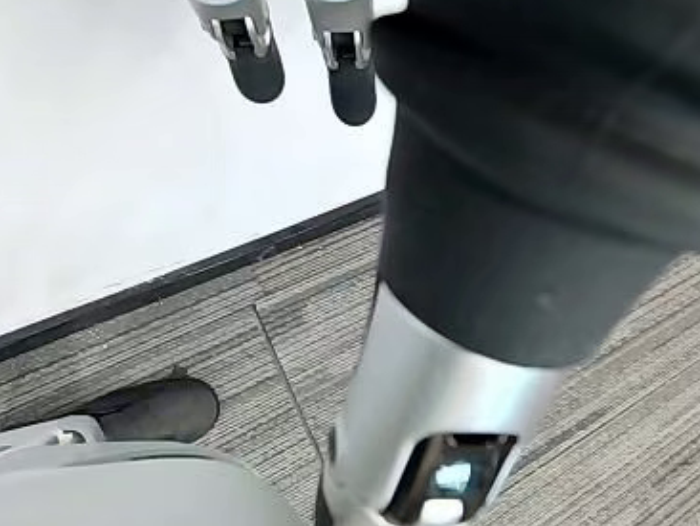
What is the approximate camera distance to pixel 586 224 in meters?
0.06

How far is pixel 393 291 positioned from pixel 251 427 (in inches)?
20.77

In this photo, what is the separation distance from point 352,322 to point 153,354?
0.19 meters

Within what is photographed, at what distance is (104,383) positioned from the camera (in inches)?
21.62

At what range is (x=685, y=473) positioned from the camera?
70.6 cm

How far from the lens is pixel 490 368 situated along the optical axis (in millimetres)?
75

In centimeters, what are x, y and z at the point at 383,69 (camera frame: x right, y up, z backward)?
(0.4, 2.0, -6.3)

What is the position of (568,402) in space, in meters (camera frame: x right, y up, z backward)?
(0.252, -0.160, -0.670)

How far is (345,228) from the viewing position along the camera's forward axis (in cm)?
62.9

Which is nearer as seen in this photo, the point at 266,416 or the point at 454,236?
the point at 454,236

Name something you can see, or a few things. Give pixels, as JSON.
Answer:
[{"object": "dark skirting strip", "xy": [54, 329]}]

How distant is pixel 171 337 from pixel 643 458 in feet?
1.81

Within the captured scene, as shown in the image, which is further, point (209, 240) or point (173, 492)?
point (209, 240)

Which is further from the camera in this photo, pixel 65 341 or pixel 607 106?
pixel 65 341

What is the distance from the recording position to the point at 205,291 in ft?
1.91

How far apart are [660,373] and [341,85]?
0.70 m

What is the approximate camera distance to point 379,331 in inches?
3.14

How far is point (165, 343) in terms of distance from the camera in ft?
1.86
